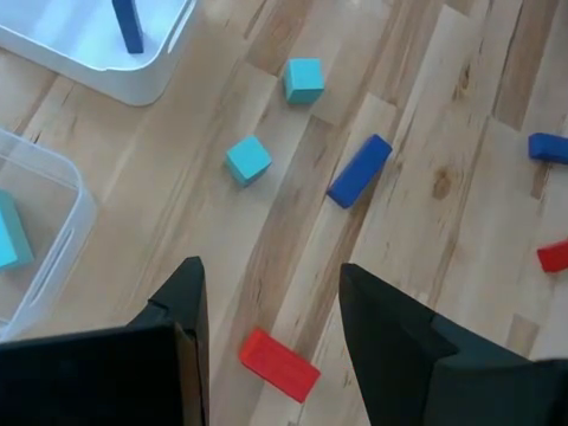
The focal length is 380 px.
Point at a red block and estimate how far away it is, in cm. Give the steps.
Position in the image: (269, 359)
Edge pixels: (245, 342), (310, 387)
Span in the image = sqrt((310 - 245)^2 + (387 - 342)^2) = 79 px
Physical span: about 6.5 cm
Depth = focal length * physical span / span in the image = 380 * 6.5 / 79 = 31.3 cm
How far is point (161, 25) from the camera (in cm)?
36.3
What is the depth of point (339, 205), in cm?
36.7
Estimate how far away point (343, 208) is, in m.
0.371
